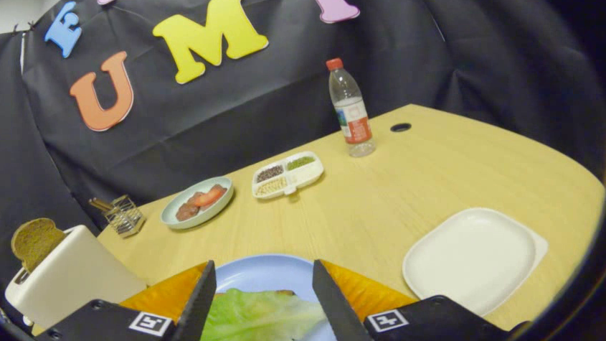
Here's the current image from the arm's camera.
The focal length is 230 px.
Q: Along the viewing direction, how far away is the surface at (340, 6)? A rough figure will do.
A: about 26 inches
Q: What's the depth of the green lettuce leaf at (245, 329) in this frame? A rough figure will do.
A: about 7 inches
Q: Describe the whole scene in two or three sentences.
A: A light wooden table holds a white toaster with a slice of bread, a dish of reddish food, a divided white tray of small grains or beans, a clear bottle with a red cap and an empty white tray. In the foreground, two dark gripper fingers with orange parts and printed markers are over a blue plate with a green leaf. Behind the table hangs a black cloth decorated with large colourful letters.
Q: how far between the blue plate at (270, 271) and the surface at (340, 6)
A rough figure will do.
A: about 38 inches
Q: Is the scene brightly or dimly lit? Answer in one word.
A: Brightly
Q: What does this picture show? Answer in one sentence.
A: A robot gripper is over a plate with a green leaf on it, at a wooden table set with other dishes, food and a bottle.
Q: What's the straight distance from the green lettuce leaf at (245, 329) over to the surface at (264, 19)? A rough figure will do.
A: about 37 inches
